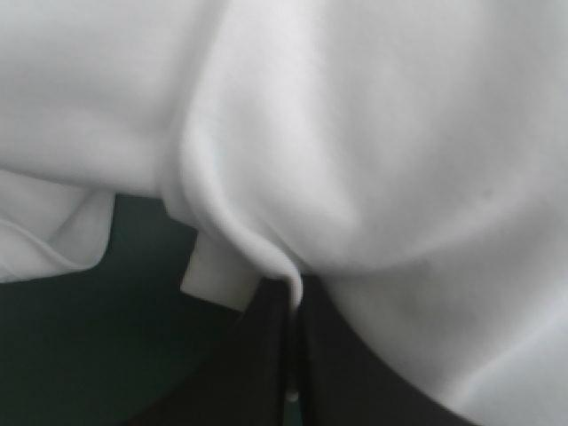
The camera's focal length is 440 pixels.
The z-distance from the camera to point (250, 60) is 11.1 cm.
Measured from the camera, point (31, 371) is 12.7 cm away.
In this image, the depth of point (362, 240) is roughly 11.6 cm.
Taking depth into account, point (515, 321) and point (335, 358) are 6.5 cm apart.
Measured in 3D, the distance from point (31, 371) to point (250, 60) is 10.7 cm.
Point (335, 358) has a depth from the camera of 7.8 cm.
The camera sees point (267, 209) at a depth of 11.4 cm.
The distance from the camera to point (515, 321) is 11.8 cm.
